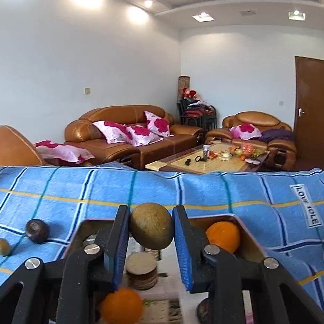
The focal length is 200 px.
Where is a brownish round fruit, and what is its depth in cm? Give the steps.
Position in the image: (152, 229)
Endpoints: (151, 202), (151, 250)
Span in pixels = 250 - 202 = 48 px
Actual span: about 2.8 cm
Distance from the camera = focal length * actual span / span in pixels = 200 * 2.8 / 48 = 11.7 cm
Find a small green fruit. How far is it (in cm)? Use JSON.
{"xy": [2, 246], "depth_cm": 19.5}
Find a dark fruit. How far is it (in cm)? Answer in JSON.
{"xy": [37, 230], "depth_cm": 23.5}
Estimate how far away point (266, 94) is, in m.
3.33
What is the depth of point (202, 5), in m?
2.73
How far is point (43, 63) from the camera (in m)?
1.97
